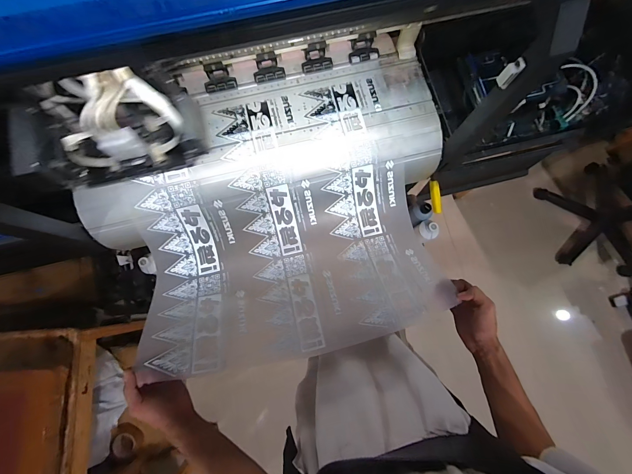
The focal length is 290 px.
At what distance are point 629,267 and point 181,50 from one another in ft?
7.589

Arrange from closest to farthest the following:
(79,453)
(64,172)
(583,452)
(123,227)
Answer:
(64,172), (123,227), (79,453), (583,452)

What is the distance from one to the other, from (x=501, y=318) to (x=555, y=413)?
0.532 meters

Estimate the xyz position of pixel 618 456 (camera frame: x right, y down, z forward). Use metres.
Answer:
(1.517, 1.102, 1.447)

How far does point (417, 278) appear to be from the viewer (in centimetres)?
59.7

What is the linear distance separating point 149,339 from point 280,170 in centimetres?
41.1

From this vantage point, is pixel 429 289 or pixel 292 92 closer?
pixel 429 289

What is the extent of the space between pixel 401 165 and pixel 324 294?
33.6 cm

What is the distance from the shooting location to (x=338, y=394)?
0.446 m

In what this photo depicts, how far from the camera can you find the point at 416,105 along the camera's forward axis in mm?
638

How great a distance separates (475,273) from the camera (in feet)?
5.360

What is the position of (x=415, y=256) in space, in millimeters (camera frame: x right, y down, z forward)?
(220, 42, 636)

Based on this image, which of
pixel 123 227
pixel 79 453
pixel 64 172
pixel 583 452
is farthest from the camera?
pixel 583 452

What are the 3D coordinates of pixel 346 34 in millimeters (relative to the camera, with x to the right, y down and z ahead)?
(64, -420, 598)

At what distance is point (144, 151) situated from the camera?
56.4cm

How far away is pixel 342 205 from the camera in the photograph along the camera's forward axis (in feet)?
2.219

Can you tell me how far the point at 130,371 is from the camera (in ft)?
1.579

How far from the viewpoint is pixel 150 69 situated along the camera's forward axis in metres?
0.511

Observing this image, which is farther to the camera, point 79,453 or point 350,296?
point 79,453

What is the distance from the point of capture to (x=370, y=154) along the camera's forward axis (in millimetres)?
627

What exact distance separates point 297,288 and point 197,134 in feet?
1.286

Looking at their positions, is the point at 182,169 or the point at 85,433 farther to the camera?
the point at 85,433

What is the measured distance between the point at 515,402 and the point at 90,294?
4.601 ft
